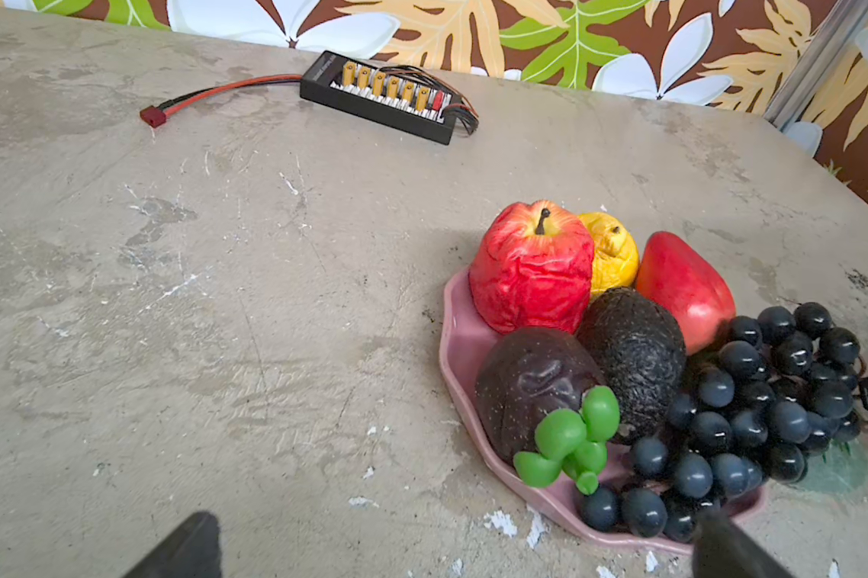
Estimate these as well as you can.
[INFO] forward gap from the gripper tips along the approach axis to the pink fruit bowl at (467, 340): 0.178 meters
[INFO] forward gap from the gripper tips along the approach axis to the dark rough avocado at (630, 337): 0.150 meters
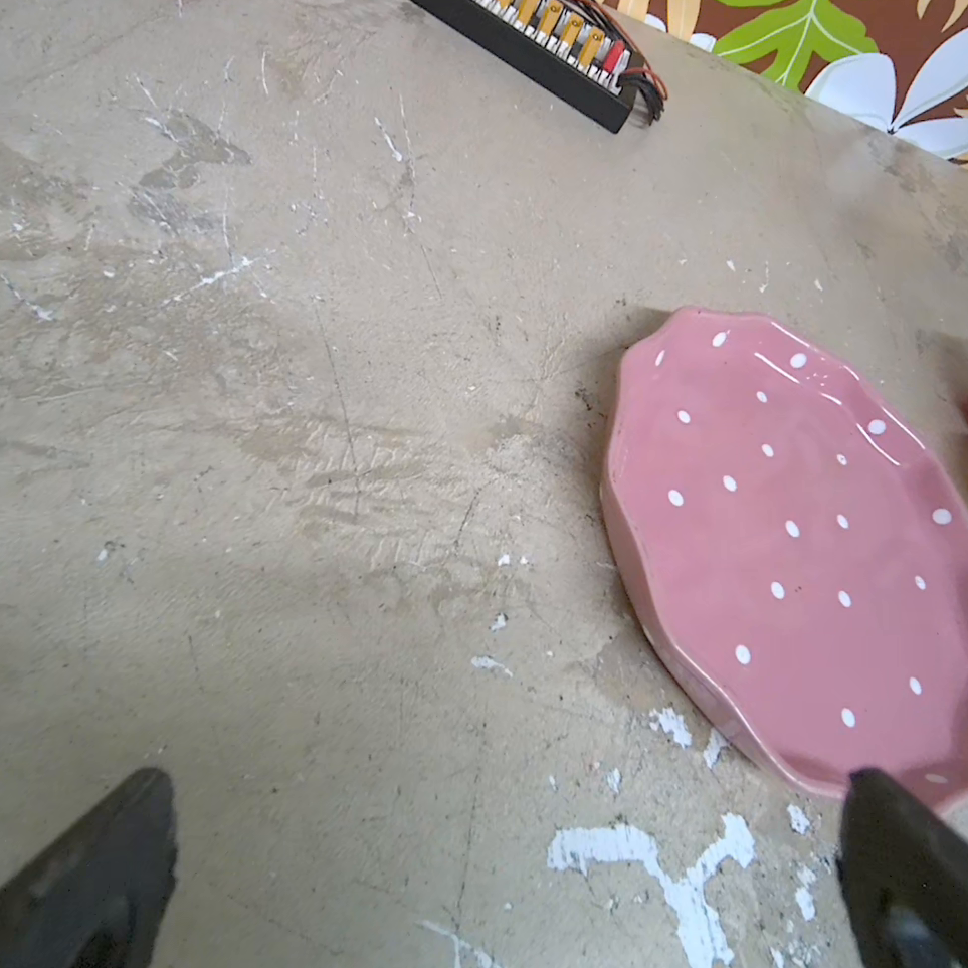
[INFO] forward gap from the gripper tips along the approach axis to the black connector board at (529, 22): 0.383 meters
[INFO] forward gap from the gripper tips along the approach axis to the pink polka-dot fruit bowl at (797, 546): 0.159 meters
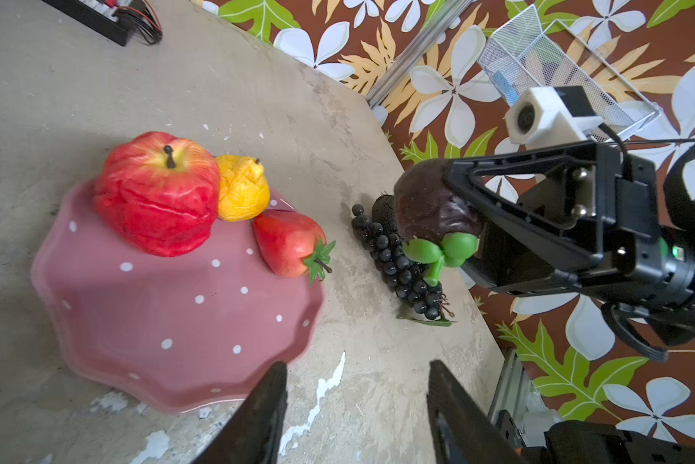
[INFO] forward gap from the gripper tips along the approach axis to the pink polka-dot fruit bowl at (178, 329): 0.069 meters
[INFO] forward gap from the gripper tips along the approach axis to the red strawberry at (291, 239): 0.137 meters
